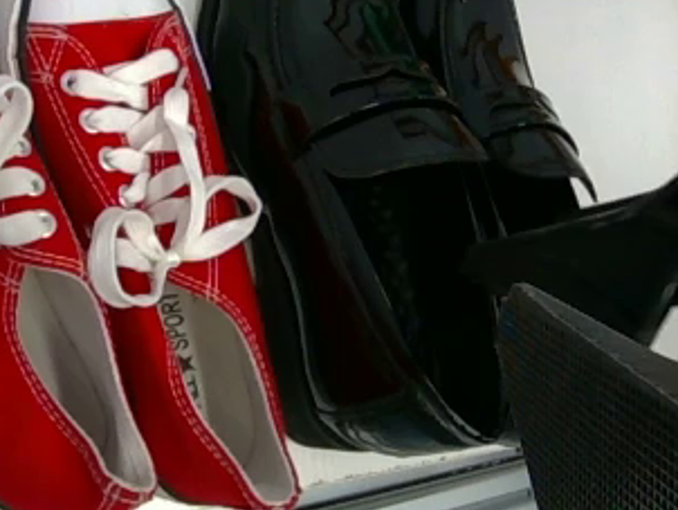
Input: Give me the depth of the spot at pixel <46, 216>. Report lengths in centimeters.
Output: 28.4cm.
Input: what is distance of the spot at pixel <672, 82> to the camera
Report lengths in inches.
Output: 26.0in.
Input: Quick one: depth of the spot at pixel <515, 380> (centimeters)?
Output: 14.9cm.
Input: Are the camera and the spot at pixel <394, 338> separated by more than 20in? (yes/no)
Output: No.
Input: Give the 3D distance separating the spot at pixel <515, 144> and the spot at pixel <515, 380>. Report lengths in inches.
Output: 11.1in.
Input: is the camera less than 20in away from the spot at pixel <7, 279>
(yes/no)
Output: Yes.
